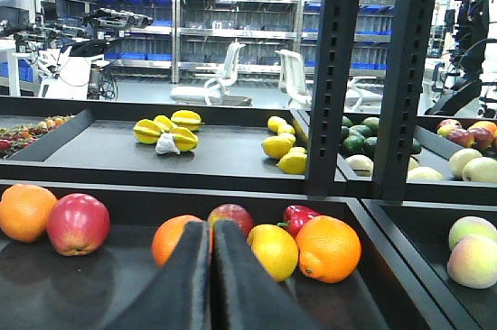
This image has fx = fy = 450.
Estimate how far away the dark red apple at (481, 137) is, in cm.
135.0
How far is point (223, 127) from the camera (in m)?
1.581
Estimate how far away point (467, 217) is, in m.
0.769
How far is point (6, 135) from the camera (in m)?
1.279
